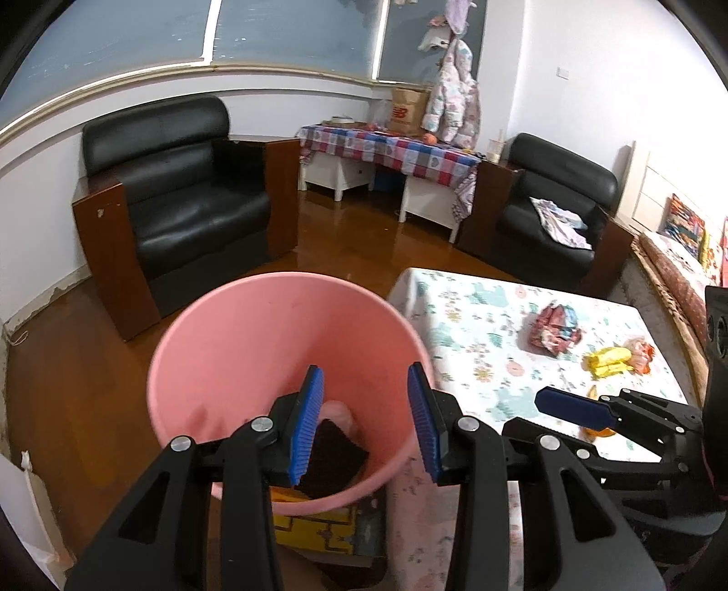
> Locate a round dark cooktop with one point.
No round dark cooktop in view.
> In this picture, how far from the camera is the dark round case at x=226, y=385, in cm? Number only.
Not found.
